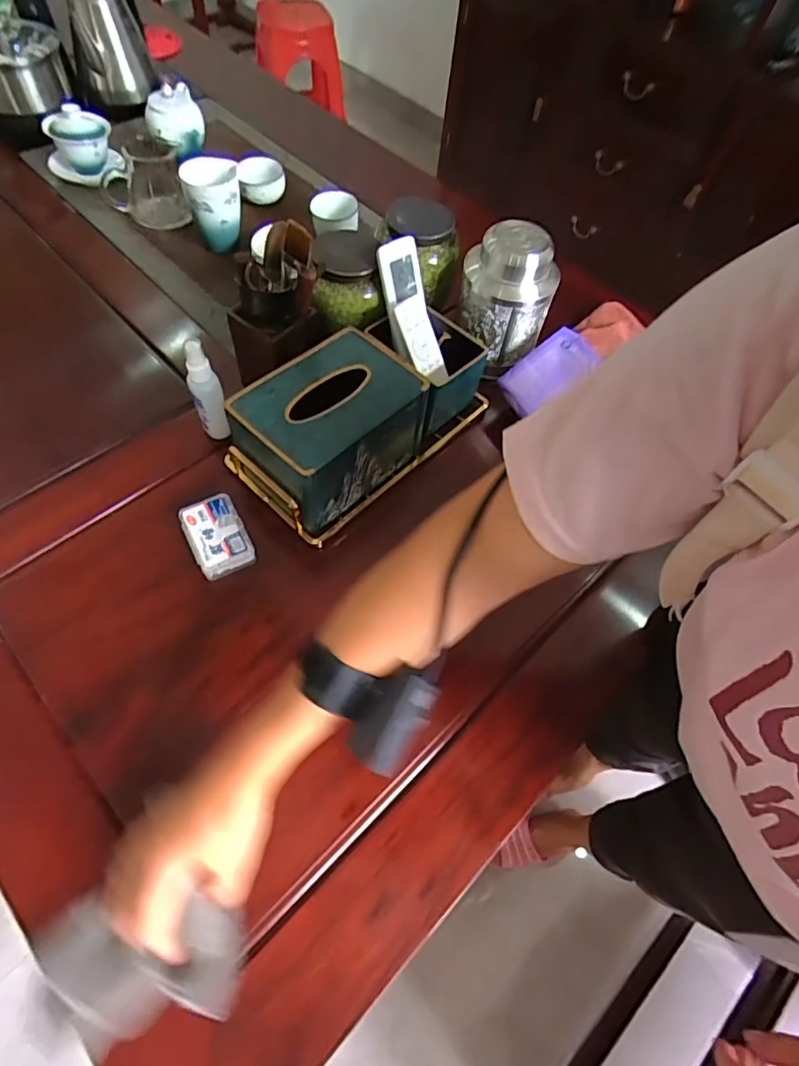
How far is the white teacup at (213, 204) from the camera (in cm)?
79.0
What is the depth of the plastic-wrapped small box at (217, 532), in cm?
55.7
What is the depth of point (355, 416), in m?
0.539
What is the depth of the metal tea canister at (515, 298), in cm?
66.1
